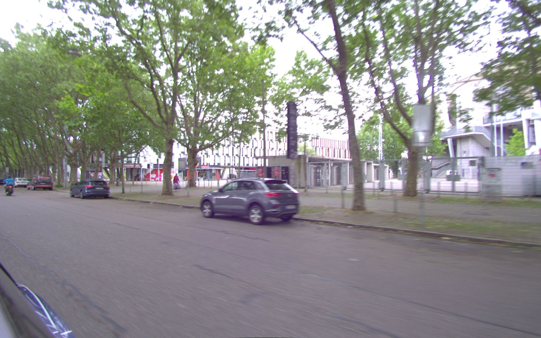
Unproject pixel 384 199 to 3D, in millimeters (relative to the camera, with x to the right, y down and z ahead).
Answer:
(6546, 1683, 15614)

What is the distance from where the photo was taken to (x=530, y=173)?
17152 millimetres

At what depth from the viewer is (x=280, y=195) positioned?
29.7ft

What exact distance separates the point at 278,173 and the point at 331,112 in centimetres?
837

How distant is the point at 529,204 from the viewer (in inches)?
477

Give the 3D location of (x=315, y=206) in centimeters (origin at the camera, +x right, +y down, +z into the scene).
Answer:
(232, 177, 1336)

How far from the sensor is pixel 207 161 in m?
76.4

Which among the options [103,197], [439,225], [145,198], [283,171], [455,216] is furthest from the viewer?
[283,171]

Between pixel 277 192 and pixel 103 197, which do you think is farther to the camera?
pixel 103 197

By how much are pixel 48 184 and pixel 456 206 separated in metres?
40.0

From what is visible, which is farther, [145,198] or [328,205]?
[145,198]

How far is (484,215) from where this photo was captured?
9.72 m

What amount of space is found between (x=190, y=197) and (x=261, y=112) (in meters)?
11.8

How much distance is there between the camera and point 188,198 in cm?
1953

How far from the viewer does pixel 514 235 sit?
275 inches

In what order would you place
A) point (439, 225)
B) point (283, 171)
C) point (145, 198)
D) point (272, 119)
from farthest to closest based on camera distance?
point (283, 171) > point (272, 119) > point (145, 198) > point (439, 225)

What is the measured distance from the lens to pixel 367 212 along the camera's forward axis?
34.4 feet

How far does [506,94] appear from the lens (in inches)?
537

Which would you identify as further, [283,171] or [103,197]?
[283,171]

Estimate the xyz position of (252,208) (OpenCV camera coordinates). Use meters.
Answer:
(-0.45, 1.29, 9.25)

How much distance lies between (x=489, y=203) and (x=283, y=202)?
10525 millimetres

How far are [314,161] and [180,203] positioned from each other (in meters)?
18.0

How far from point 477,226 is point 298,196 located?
5.26 metres
